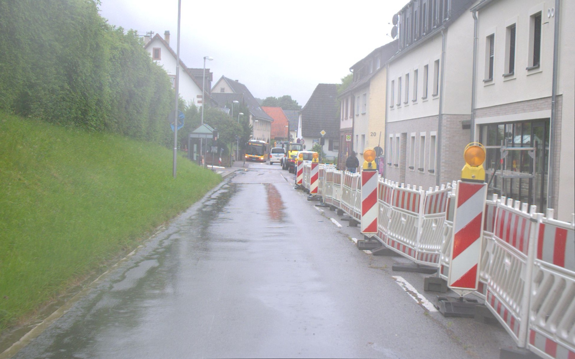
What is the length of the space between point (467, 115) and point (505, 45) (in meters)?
8.17

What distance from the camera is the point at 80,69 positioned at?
1225 inches

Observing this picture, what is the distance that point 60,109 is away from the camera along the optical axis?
1164 inches

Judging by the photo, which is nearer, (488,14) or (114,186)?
(114,186)

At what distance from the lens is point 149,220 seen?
19.3 metres

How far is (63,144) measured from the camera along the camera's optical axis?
2149 centimetres

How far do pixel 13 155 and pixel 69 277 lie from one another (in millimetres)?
5773

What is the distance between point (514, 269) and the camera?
31.9 feet

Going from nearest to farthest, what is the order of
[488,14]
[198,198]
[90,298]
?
[90,298] → [198,198] → [488,14]

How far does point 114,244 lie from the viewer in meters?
14.5

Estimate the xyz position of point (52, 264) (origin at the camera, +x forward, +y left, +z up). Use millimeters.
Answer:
(10647, 2420, -913)

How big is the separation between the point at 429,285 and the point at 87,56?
74.4 feet

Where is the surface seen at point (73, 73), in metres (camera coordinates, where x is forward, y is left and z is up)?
(30.87, 6.37, 3.07)

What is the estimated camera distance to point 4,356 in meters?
8.14

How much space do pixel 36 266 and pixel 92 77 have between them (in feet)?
75.0

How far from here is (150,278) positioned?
40.6 ft

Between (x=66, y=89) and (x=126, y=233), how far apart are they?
15026mm

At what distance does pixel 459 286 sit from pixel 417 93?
37777 mm

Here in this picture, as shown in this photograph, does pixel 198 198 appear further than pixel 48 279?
Yes

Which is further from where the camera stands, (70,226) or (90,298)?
(70,226)

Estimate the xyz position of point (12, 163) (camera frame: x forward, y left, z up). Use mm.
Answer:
(15883, 4235, 188)

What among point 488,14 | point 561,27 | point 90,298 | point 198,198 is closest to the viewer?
point 90,298

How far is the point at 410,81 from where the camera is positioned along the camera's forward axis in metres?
49.6
